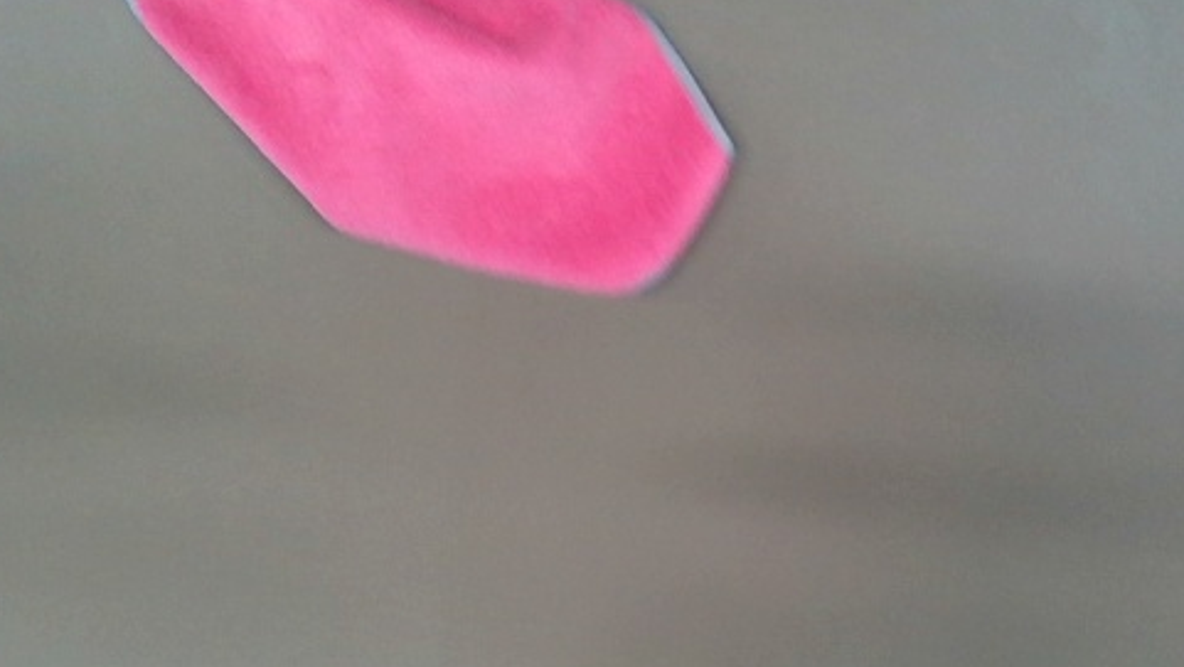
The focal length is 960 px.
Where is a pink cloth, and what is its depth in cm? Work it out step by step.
Pixel: (473, 114)
Edges: (165, 48), (729, 167)
Span in the image = √((729 − 165)² + (167 − 48)²) = 576 px
True span ≈ 27.7 cm
Distance = focal length × true span / span in the image = 960 × 27.7 / 576 = 46.2 cm
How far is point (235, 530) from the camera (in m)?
0.54
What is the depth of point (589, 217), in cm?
48.2
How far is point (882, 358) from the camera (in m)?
0.52
